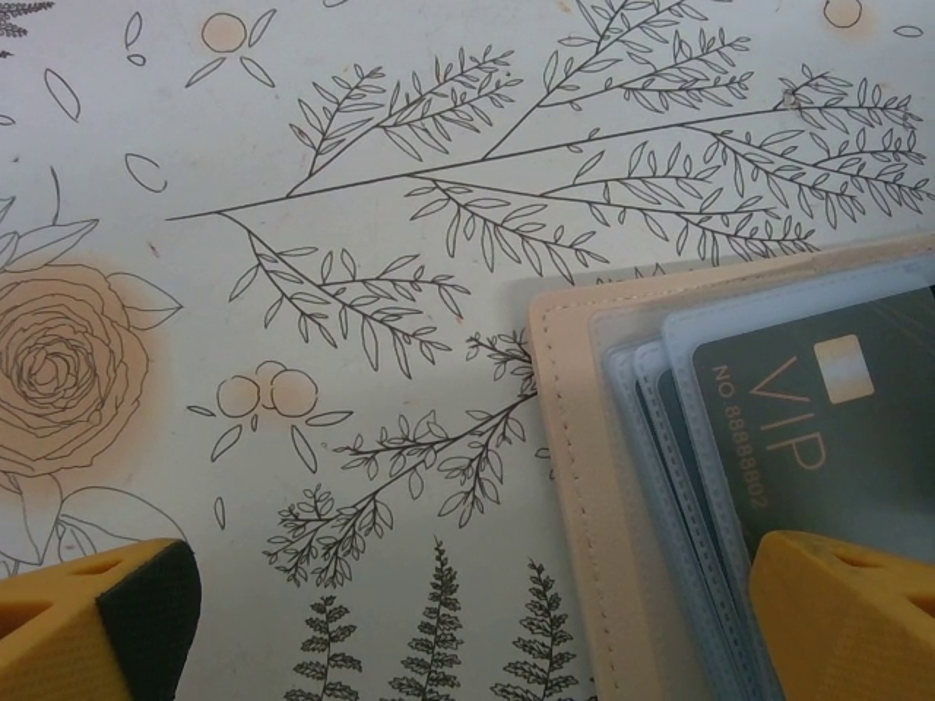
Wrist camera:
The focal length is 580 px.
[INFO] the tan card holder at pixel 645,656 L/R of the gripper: right
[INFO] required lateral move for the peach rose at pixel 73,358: left
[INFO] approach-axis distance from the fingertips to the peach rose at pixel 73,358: 2.9 centimetres
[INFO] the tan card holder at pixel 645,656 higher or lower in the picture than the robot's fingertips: lower
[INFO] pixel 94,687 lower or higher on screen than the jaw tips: lower
